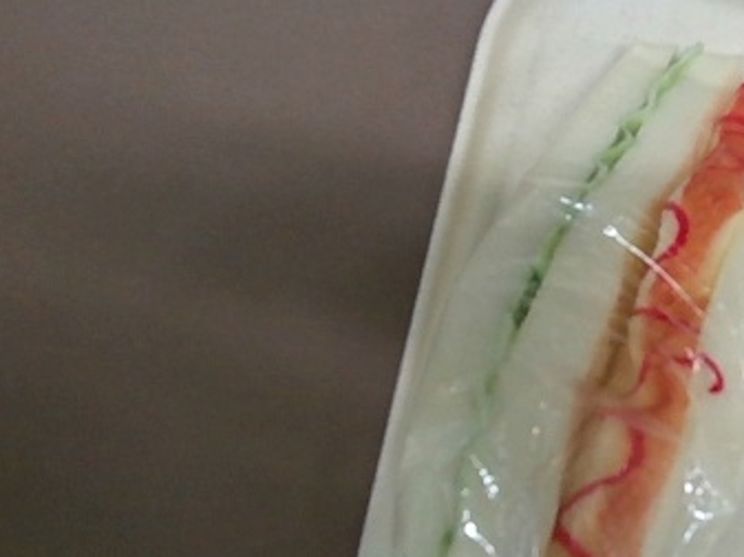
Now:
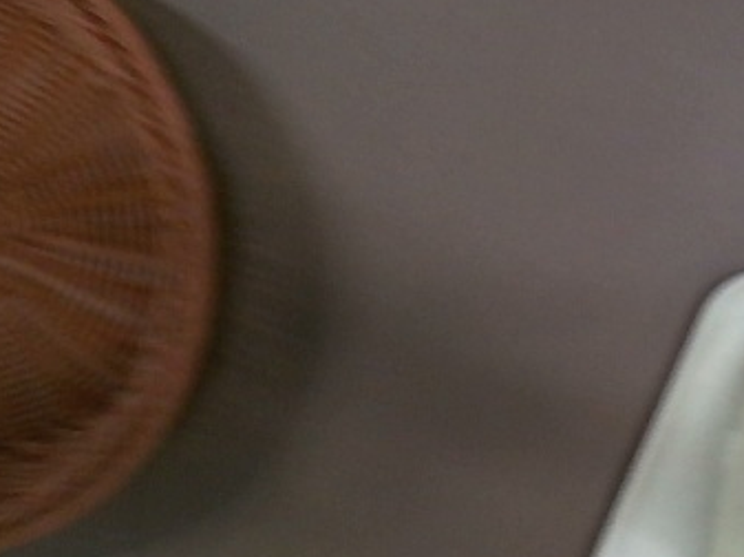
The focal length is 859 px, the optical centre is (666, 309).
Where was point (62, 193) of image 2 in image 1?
out of view
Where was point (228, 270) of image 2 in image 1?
out of view
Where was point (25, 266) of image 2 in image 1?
out of view
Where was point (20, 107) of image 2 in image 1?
out of view
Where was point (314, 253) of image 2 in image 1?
out of view
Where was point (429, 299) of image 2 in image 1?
out of view
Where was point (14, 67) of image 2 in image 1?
out of view
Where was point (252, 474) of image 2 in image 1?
out of view
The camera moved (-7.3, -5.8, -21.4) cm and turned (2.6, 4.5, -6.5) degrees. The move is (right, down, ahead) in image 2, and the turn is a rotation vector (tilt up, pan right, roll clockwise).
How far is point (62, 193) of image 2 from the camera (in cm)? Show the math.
In image 1: out of view, so can't triangulate
Depth ≈ 40.3 cm
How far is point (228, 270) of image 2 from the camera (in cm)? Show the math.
In image 1: out of view, so can't triangulate
Depth ≈ 42.1 cm
